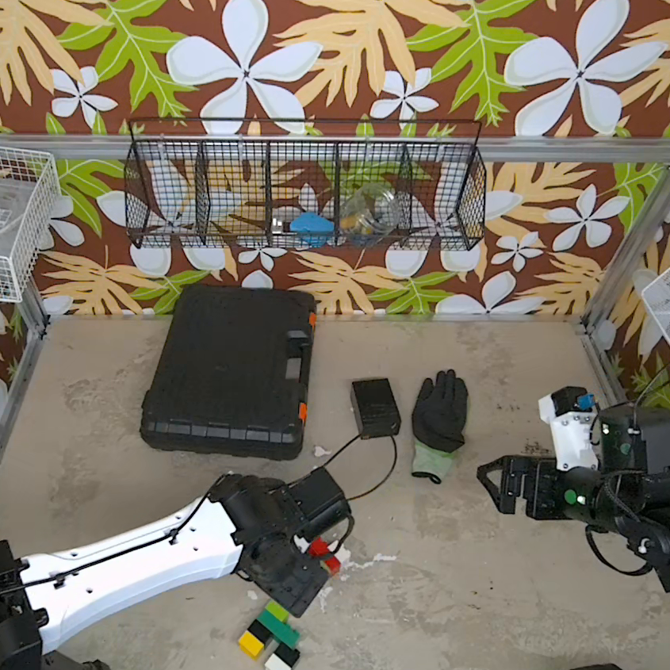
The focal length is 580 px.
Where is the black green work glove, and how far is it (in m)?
(439, 415), 1.059 m
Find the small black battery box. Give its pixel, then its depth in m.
(377, 416), 1.013 m
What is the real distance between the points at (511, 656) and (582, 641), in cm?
10.6
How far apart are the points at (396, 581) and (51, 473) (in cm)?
60.2
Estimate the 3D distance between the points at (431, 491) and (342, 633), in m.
0.278
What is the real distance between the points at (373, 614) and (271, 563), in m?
0.356
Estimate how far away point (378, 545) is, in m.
0.919
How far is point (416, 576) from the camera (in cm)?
88.9
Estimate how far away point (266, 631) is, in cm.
80.5
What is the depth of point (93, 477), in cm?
99.2
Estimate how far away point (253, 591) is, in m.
0.871
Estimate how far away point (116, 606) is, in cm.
46.8
